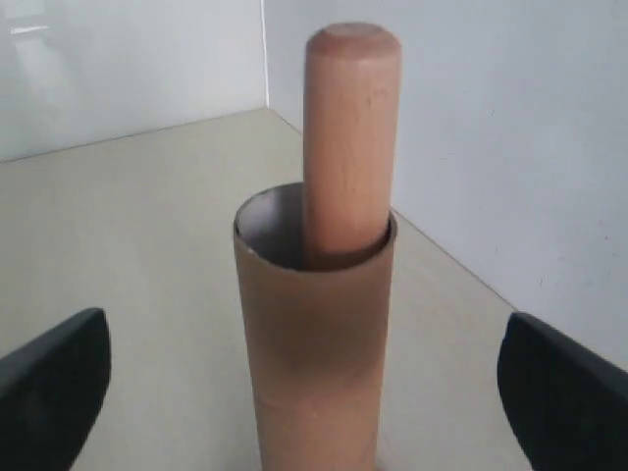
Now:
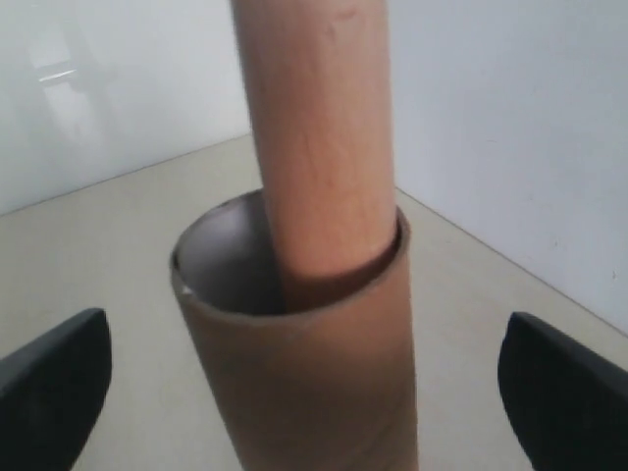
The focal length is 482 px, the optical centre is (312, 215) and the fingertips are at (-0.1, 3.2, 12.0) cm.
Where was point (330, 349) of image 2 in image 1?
[343, 298]
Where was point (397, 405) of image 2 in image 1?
[376, 347]
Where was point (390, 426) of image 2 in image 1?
[370, 361]
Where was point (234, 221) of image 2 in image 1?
[270, 205]
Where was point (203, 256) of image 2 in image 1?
[251, 227]
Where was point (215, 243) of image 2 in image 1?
[257, 220]
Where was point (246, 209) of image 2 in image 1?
[278, 198]
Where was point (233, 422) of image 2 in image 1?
[263, 346]
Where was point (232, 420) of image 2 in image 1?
[262, 344]
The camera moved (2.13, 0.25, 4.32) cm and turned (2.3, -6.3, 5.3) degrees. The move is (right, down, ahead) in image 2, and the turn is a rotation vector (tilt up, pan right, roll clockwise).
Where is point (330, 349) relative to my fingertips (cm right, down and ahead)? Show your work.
In image 1: (343, 298)
Lens distortion: small
Without the rotation = (343, 298) rotated by (-2.3, 6.3, -5.3) degrees = (406, 314)
Disparity in x = 406 - 330 = 76 px
Pixels from centre = 406 - 312 = 94 px
Depth = (focal length * move right - pixels from centre * move ahead) / disparity = (482 * 2.13 - 94 * 4.32) / 76 = (1026.66 - 406.08) / 76 = 620.58 / 76 = 8.2 cm
Right of the camera = (x - centre x) * depth / focal length = (330 - 312) * 8.2 / 482 = 0.3 cm
Down from the camera = (y - centre y) * depth / focal length = (349 - 215) * 8.2 / 482 = 2.3 cm
Offset = (right, down, depth) - fingertips = (0.3, 2.3, 8.2) - (-0.1, 3.2, 12.0) = (0.4, -0.9, -3.8) cm
Would closing now pinch that exact spot? no
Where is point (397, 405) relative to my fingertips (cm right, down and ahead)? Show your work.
In image 1: (376, 347)
Lens distortion: small
Without the rotation = (376, 347) rotated by (-2.3, 6.3, -5.3) degrees = (445, 362)
Disparity in x = 445 - 397 = 48 px
Pixels from centre = 445 - 312 = 133 px
Depth = (focal length * move right - pixels from centre * move ahead) / disparity = (482 * 2.13 - 133 * 4.32) / 48 = (1026.66 - 574.56) / 48 = 452.1 / 48 = 9.4 cm
Right of the camera = (x - centre x) * depth / focal length = (397 - 312) * 9.4 / 482 = 1.7 cm
Down from the camera = (y - centre y) * depth / focal length = (405 - 215) * 9.4 / 482 = 3.7 cm
Offset = (right, down, depth) - fingertips = (1.7, 3.7, 9.4) - (-0.1, 3.2, 12.0) = (1.8, 0.5, -2.6) cm
Would closing now pinch that exact spot? maybe
